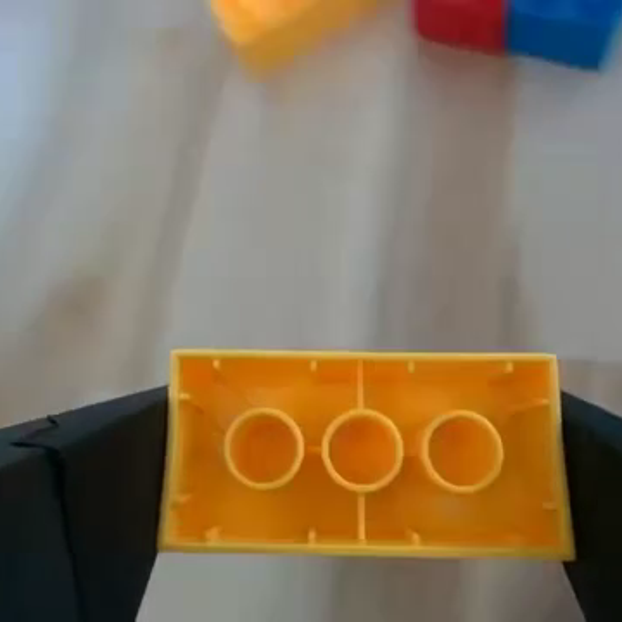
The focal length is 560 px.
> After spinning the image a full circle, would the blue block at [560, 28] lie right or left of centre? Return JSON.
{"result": "right"}
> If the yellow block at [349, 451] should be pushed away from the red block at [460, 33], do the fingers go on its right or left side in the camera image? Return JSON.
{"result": "right"}
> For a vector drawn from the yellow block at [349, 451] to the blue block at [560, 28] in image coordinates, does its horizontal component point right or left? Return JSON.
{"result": "right"}
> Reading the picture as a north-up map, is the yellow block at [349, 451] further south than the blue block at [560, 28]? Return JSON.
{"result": "yes"}
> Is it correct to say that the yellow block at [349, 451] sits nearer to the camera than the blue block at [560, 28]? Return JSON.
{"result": "yes"}
